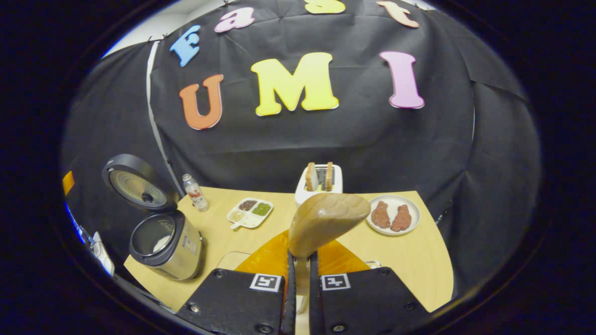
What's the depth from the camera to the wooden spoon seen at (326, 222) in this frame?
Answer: About 2.7 in.
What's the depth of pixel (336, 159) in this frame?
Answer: About 27.0 in.
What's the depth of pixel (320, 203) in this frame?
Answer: About 2.9 in.
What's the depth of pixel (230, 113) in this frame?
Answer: About 26.6 in.
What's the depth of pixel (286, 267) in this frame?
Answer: About 3.2 in.
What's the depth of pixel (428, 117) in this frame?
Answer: About 20.2 in.
